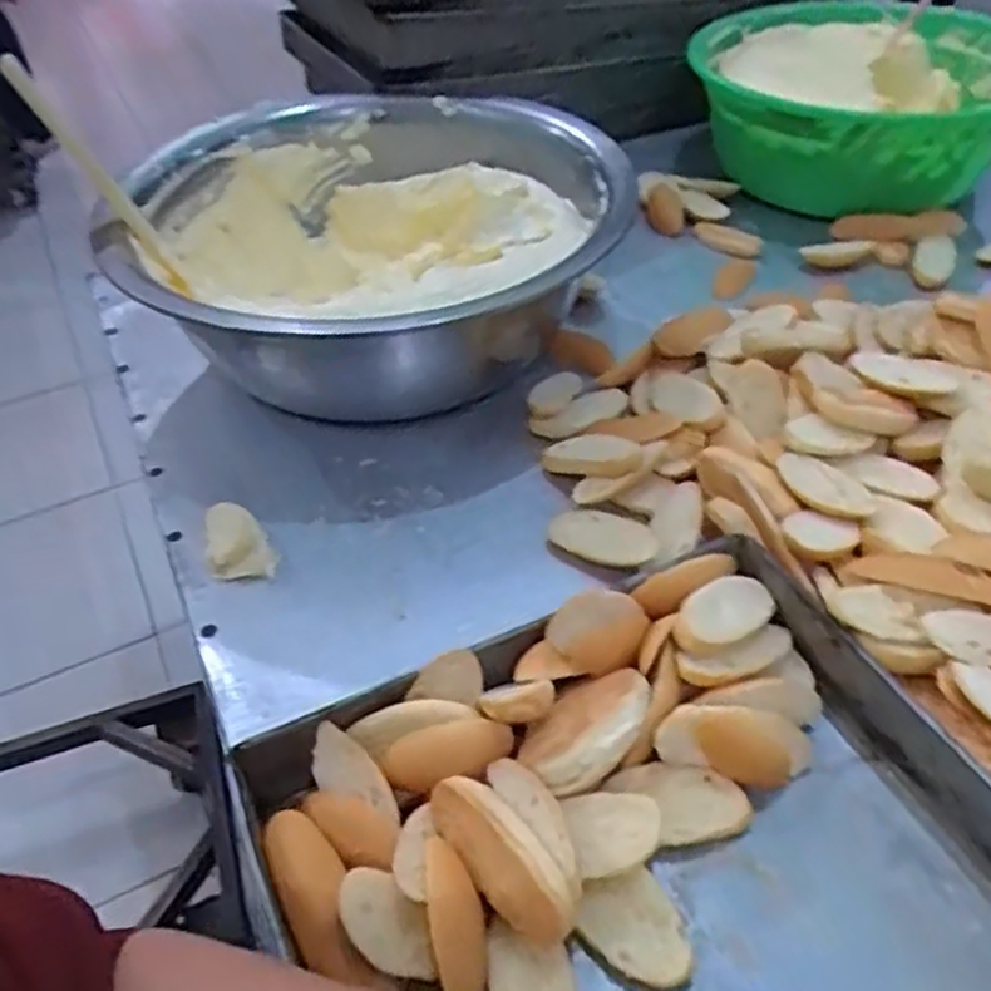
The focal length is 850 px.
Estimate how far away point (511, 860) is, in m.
0.434
